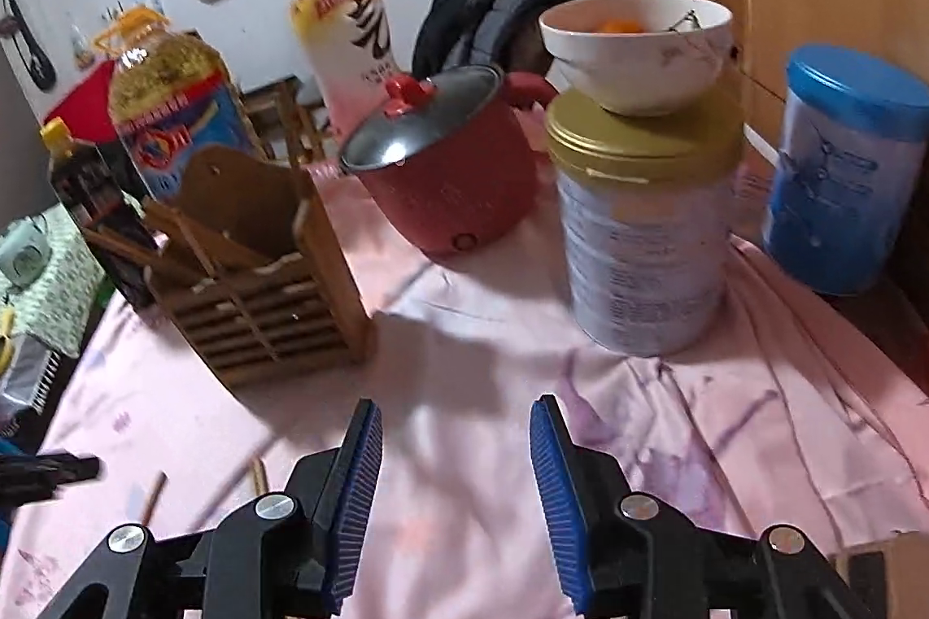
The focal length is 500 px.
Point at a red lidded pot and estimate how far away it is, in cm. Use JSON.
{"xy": [454, 171], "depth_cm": 40.3}
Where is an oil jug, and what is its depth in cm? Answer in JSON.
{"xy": [178, 114], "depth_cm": 49.5}
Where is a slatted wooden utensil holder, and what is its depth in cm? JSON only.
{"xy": [259, 285], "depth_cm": 35.0}
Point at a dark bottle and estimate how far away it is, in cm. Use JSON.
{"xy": [88, 195], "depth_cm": 46.1}
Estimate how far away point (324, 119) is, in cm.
234.2
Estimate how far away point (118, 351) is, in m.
0.512
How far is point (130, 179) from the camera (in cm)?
205.8
